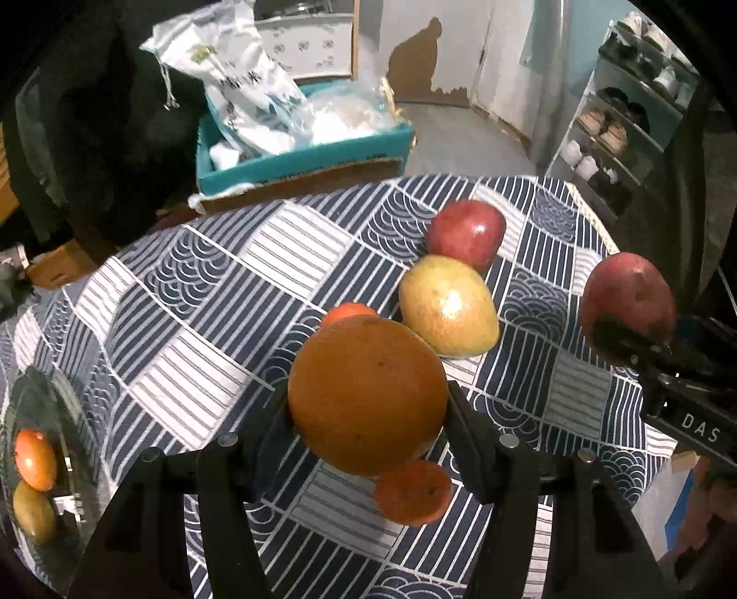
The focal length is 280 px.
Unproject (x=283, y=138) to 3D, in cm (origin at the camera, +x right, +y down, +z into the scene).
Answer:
(-13.6, -28.4, 39.1)

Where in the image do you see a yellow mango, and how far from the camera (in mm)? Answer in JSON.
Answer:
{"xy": [449, 307], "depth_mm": 174}

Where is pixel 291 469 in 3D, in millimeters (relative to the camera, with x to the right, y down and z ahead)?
(-51, 108, 166)

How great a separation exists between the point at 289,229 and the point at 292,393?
0.589ft

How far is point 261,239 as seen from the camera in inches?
9.09

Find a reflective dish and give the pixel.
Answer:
(67,430)

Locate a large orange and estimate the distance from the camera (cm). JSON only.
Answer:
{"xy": [369, 394], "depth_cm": 8.5}

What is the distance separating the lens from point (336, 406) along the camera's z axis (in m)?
0.085

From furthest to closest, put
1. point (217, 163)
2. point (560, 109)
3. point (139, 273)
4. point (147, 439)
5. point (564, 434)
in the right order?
point (560, 109) → point (217, 163) → point (139, 273) → point (564, 434) → point (147, 439)

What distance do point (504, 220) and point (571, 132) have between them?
101.3 cm

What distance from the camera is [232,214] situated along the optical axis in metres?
0.237

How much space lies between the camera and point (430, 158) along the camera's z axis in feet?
3.295

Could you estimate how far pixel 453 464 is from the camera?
175 millimetres

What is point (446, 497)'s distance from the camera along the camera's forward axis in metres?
0.132

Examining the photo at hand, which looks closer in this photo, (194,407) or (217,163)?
(194,407)

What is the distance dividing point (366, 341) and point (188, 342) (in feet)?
0.563

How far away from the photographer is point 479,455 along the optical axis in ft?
0.221

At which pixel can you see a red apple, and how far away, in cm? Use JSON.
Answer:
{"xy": [465, 233], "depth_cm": 20.0}

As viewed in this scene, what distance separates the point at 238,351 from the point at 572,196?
45.0 centimetres

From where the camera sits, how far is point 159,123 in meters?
0.320

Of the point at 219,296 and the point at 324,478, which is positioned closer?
the point at 324,478
